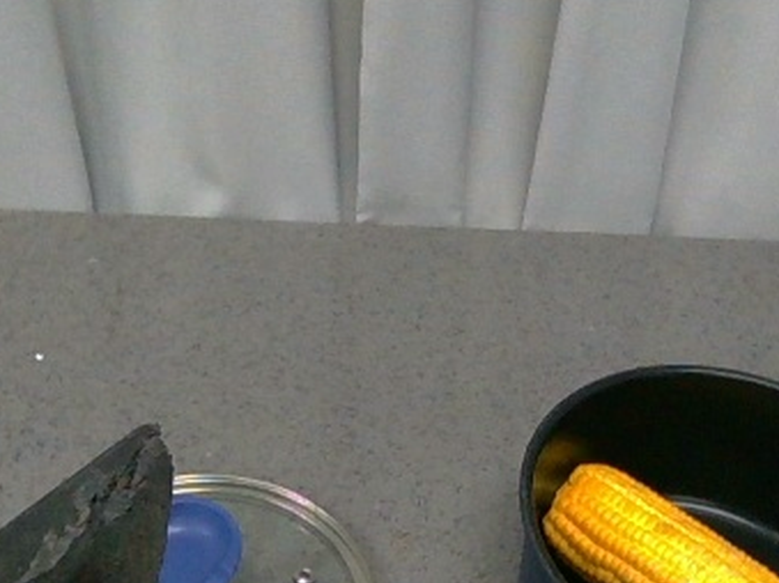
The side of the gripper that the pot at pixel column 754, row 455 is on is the right.
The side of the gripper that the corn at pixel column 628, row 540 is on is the right.
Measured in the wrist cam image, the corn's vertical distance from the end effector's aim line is 0.207 meters down.
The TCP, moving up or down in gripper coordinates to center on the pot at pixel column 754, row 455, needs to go 0.220 meters down.
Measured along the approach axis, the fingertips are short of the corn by 0.193 meters.
